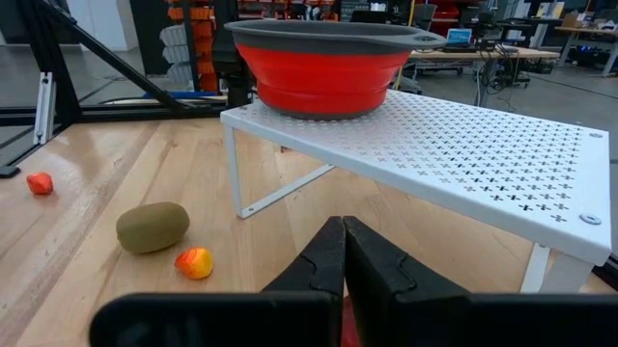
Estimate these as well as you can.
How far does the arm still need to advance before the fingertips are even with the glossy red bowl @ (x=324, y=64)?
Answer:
16.5cm
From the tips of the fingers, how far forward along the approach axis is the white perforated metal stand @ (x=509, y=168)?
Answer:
11.5cm
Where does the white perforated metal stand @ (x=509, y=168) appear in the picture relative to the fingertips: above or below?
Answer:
above
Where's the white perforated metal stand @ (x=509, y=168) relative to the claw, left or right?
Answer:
right
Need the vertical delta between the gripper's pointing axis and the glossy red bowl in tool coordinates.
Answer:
up: 5.2cm
